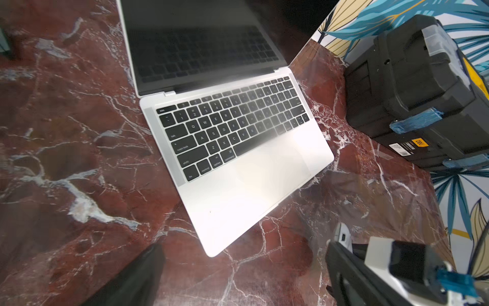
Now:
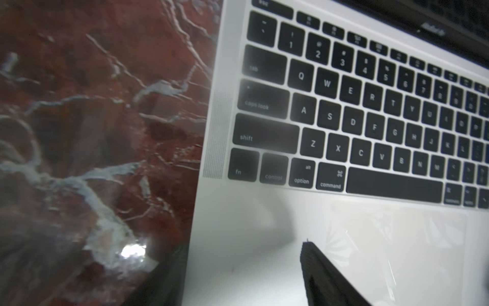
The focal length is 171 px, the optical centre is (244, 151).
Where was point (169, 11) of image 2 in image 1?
[110, 101]
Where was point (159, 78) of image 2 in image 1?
[106, 130]
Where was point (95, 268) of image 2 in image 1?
[75, 223]
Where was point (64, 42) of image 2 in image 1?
[56, 120]
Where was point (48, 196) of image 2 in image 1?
[48, 190]
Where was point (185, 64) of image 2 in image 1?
[119, 122]
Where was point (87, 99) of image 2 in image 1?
[69, 143]
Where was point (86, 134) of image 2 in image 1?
[69, 158]
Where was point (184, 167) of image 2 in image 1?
[122, 168]
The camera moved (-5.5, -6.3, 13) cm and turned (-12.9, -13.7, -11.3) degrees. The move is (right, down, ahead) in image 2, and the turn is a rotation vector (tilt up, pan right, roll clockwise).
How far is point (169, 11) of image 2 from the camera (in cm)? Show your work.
In image 1: (110, 101)
Lens distortion: small, but non-square pixels can throw off triangulation
Depth: about 9.6 cm
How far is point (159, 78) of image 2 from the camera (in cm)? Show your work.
In image 1: (106, 130)
Lens distortion: small
Without the rotation = (106, 130) rotated by (12.9, 13.7, 11.3) degrees = (166, 74)
Shift in x = 166 - 159 = 7 px, too small to triangulate
Depth: about 9.5 cm
